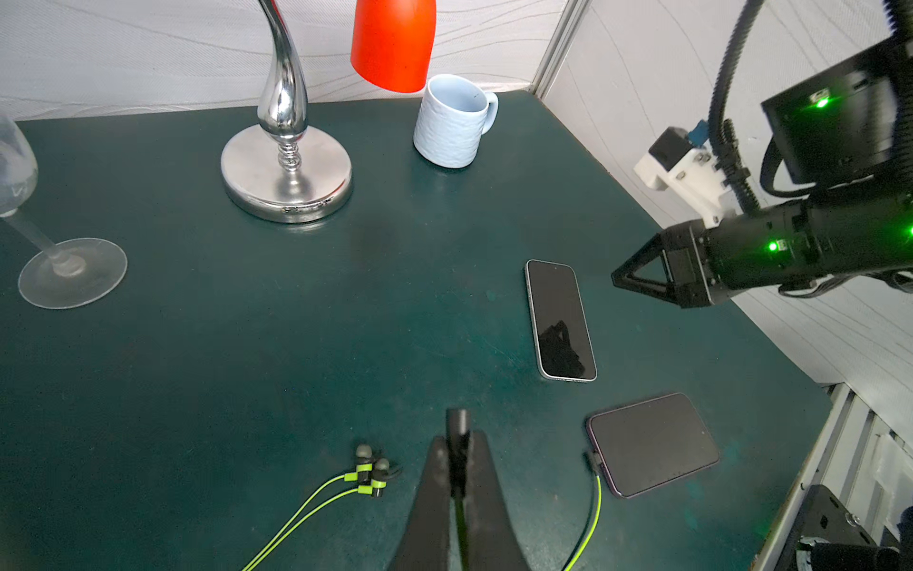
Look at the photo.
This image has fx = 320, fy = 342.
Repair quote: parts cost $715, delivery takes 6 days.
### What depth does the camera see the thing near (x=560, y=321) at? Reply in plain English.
It's roughly 0.393 meters from the lens.

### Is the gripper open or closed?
closed

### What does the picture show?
A dark green table with a silver-based lamp, a light mug, a stemmed glass, two phones and yellow-green earphones, with a robot arm at the right and a gripper at the bottom.

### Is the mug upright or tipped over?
upright

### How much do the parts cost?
The parts cost $715.

